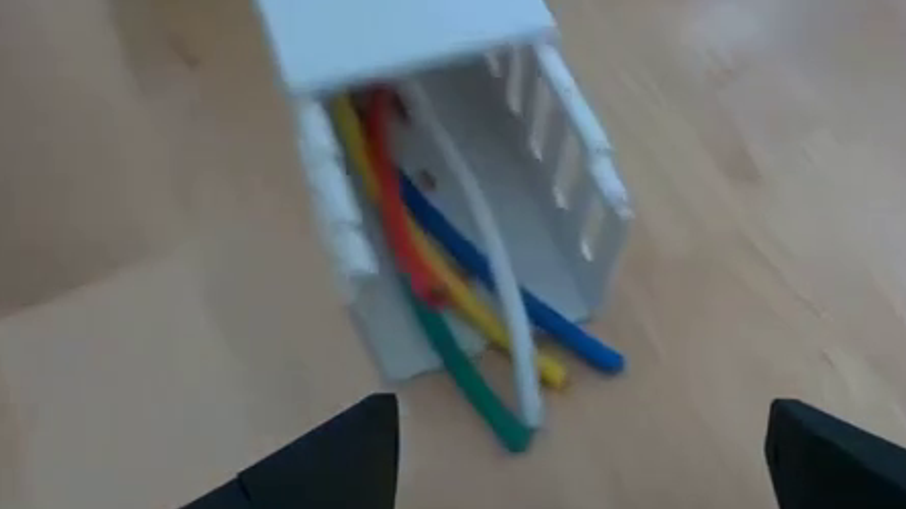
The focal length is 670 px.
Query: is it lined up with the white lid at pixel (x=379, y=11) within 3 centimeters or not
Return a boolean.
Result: false
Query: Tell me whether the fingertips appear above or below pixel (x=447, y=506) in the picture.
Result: above
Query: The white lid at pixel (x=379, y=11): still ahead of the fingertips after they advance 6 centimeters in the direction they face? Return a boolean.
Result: false
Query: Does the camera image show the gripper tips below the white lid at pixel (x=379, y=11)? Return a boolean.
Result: true
